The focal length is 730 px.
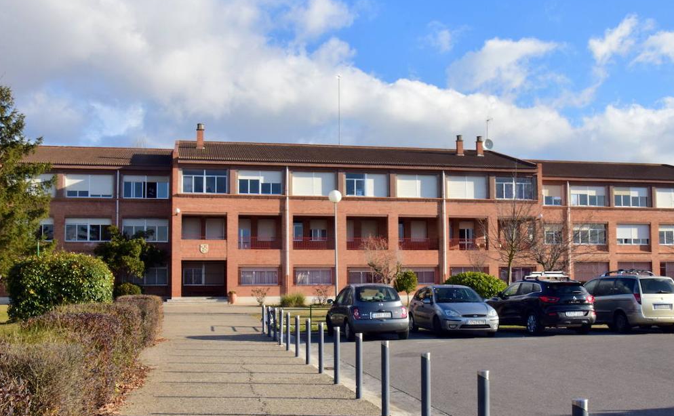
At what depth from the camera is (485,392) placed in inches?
217

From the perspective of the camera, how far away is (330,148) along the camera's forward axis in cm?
5525

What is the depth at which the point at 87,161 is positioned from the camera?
51594 mm

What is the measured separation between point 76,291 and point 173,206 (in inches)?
1208

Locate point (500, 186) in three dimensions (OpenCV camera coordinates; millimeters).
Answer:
(11879, -1549, 52643)

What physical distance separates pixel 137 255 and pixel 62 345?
42.7 metres

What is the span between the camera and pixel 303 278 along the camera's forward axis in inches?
1946

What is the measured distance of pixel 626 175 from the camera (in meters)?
58.1

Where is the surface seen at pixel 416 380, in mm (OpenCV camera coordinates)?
(1298, 2811, 11827)

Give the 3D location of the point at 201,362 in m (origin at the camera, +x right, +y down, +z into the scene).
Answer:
(-2.50, 2.84, 13.50)

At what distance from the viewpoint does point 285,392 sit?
9.85 metres

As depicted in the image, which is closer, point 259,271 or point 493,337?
point 493,337

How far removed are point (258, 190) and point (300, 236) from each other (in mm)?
5132

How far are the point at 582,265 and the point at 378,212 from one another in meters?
17.0

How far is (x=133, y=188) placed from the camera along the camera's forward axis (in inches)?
2060

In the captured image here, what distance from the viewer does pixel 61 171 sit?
5102 centimetres

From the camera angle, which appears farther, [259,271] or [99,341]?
[259,271]

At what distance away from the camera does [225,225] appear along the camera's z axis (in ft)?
165

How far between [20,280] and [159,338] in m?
3.69

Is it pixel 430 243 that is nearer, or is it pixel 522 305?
pixel 522 305

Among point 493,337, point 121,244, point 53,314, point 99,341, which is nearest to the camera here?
point 99,341

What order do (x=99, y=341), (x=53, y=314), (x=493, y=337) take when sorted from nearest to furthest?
1. (x=99, y=341)
2. (x=53, y=314)
3. (x=493, y=337)

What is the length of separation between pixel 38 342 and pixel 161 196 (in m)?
46.8
